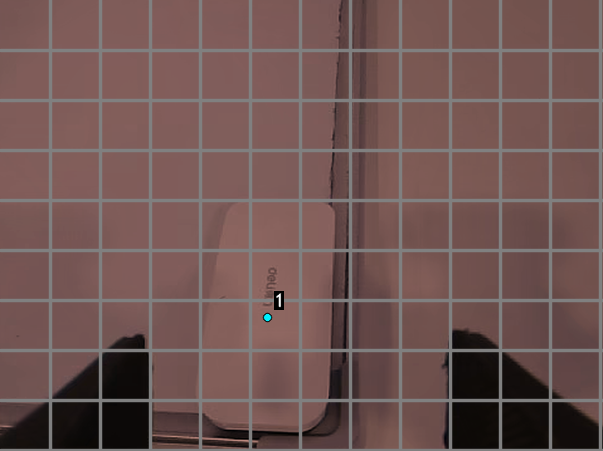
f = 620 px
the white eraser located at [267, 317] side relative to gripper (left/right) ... left
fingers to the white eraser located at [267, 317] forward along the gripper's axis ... 7.1 inches
